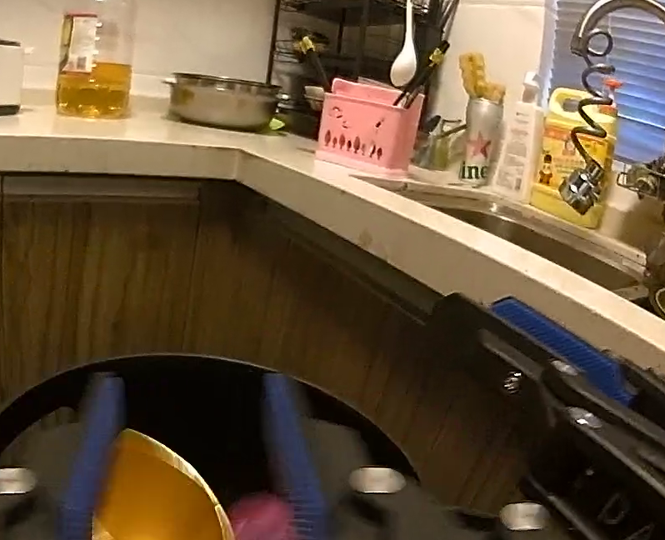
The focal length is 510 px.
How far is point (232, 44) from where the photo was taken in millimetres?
1238

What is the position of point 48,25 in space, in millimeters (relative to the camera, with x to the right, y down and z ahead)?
(-621, -577, 939)

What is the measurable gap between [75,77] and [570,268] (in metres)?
0.960

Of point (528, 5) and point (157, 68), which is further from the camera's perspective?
point (157, 68)

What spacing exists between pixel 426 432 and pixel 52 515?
442 millimetres

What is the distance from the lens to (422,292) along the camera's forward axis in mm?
481

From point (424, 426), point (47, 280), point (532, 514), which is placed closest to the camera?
point (532, 514)

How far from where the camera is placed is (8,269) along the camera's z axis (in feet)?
1.981

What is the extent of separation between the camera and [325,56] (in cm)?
120.0

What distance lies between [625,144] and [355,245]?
638 millimetres

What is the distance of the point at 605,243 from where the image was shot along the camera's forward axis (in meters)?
0.765

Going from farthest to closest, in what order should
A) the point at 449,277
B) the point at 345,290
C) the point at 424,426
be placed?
the point at 345,290, the point at 424,426, the point at 449,277

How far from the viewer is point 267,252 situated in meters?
0.711

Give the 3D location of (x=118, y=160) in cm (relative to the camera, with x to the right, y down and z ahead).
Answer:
(-28.4, -15.0, 63.2)

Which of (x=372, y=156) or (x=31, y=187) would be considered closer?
(x=31, y=187)

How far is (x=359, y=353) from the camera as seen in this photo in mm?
555

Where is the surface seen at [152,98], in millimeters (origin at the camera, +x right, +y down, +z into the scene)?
(-430, -428, 1148)

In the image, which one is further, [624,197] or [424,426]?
[624,197]

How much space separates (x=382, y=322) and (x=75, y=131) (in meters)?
0.508

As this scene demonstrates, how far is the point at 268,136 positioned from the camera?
1.052m

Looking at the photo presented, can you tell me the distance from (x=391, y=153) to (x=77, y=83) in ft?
2.018

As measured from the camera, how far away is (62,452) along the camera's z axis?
80 millimetres

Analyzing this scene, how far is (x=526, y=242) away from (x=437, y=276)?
0.479 m
